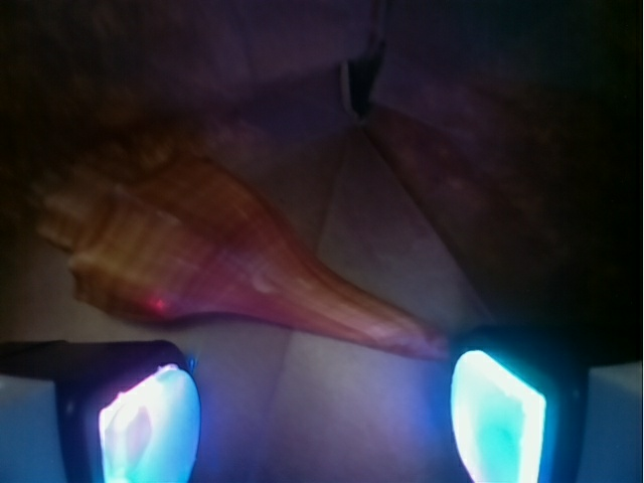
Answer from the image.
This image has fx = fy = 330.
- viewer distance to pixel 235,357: 6cm
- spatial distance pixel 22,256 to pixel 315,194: 7cm
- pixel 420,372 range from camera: 6cm
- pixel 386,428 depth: 6cm
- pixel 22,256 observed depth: 7cm
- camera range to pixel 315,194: 8cm
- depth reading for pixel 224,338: 7cm
